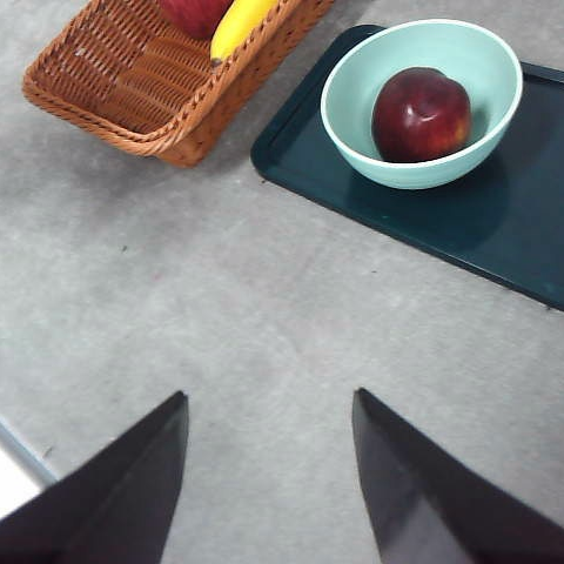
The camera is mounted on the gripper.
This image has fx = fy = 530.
(1) 50 millimeters of clearance, enough for the teal bowl?
Solution: no
(2) From the camera's point of view, which is nearer: the dark tray or the wicker basket?
Solution: the dark tray
